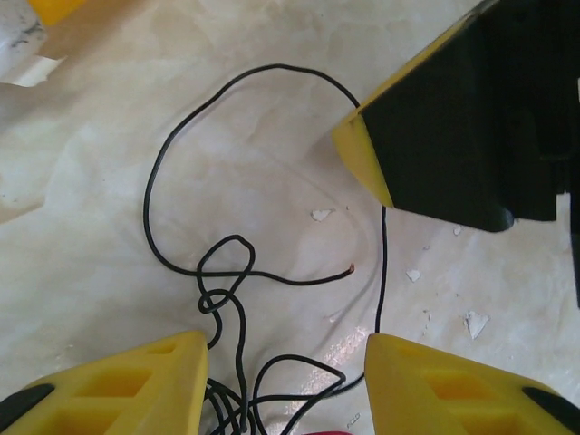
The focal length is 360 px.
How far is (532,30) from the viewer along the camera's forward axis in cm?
7.5

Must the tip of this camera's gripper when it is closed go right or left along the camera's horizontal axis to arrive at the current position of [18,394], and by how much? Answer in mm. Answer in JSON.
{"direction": "left", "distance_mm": 48}

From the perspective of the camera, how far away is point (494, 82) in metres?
0.085

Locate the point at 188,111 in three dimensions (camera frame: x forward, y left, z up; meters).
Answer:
(0.145, 0.039, 0.044)

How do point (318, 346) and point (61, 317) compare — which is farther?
point (318, 346)

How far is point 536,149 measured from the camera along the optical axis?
0.285 ft

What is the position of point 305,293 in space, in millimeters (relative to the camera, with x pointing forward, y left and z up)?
(147, -9, -30)

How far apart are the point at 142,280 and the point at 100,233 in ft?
0.073

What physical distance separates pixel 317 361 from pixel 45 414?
10.3cm

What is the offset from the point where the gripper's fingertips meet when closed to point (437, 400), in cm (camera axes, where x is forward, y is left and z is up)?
(-3.3, -2.6, 0.3)

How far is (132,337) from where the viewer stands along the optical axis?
0.121 meters

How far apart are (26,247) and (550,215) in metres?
0.157

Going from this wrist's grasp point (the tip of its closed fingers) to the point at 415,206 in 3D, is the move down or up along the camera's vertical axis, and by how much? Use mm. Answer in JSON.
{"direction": "up", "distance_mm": 39}

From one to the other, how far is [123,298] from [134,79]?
8.4 centimetres

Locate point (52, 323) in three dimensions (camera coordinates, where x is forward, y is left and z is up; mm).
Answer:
(114, 75, -33)

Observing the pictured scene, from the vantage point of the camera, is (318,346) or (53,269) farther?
(318,346)

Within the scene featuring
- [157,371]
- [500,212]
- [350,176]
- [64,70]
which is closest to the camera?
[157,371]

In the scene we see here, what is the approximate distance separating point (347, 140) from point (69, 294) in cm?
10.8

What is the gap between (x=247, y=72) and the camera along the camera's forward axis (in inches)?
6.24

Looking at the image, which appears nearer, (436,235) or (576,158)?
(576,158)

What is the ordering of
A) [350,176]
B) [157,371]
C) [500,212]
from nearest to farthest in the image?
[157,371] → [500,212] → [350,176]

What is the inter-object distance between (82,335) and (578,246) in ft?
0.464

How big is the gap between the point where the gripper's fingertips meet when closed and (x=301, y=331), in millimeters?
51

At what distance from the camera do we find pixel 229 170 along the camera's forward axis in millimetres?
146

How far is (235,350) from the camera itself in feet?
0.435

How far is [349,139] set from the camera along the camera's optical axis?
122 mm

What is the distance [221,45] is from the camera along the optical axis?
15.6 cm
